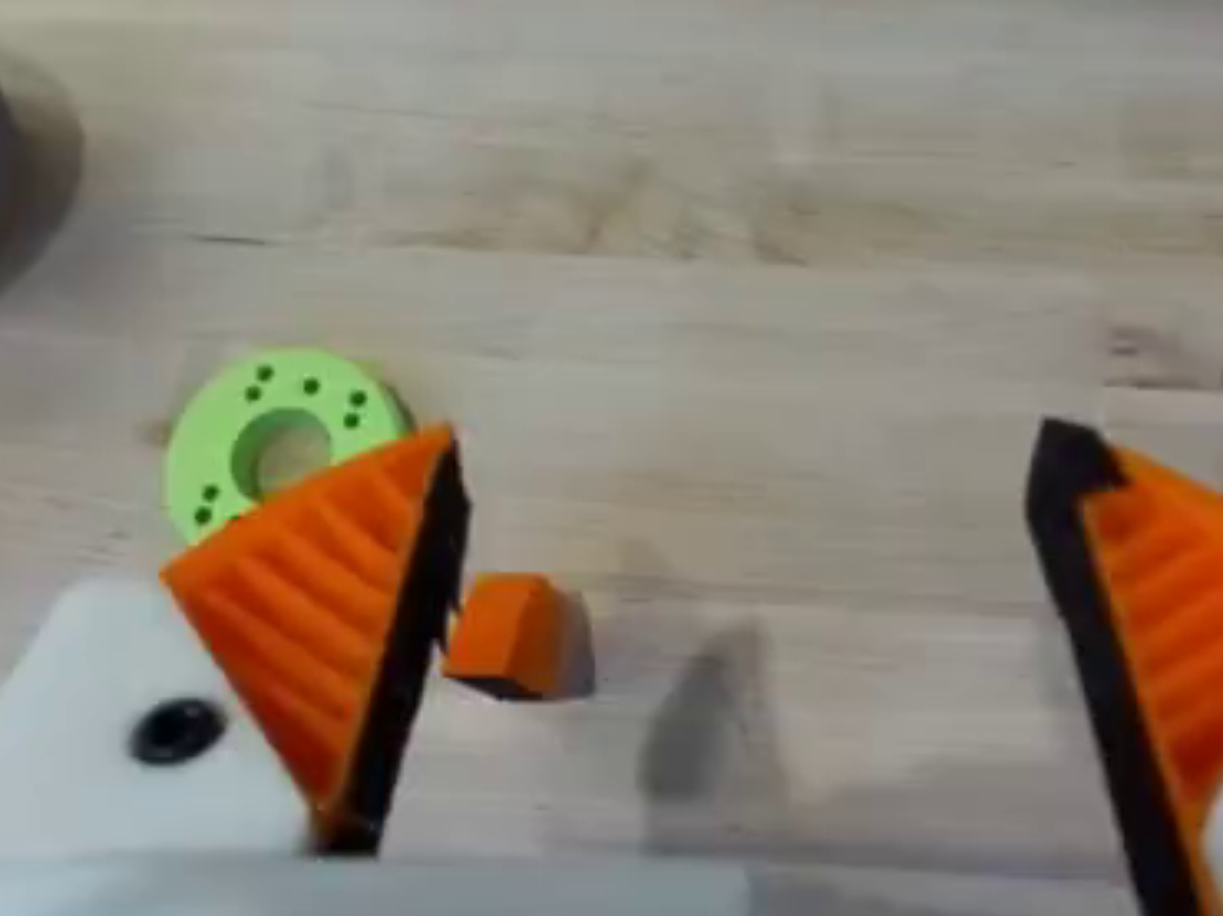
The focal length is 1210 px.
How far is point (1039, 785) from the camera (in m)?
0.421
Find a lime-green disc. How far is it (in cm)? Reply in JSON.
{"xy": [285, 391], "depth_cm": 45.4}
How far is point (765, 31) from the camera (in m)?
0.522
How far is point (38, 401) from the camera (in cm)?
47.6
